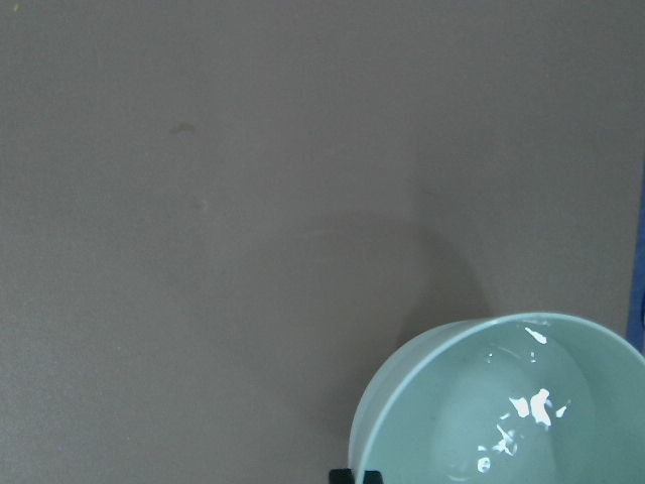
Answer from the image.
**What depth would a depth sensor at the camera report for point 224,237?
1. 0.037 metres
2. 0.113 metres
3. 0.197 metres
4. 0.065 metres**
3. 0.197 metres

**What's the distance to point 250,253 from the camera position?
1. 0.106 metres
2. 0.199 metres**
2. 0.199 metres

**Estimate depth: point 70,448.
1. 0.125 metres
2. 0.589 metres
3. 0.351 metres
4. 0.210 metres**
4. 0.210 metres

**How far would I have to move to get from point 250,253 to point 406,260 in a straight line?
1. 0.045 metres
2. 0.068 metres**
2. 0.068 metres

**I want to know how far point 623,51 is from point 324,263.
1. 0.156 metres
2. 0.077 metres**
1. 0.156 metres

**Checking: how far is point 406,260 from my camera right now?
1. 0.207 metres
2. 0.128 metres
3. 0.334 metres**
1. 0.207 metres

